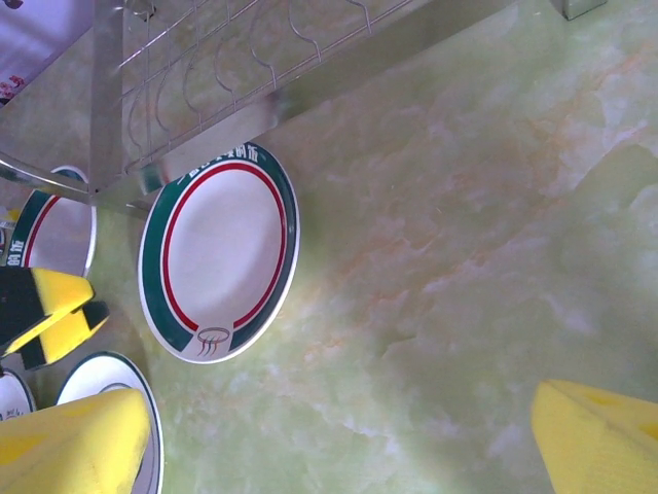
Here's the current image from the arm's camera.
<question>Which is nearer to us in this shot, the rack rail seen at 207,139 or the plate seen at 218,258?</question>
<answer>The rack rail</answer>
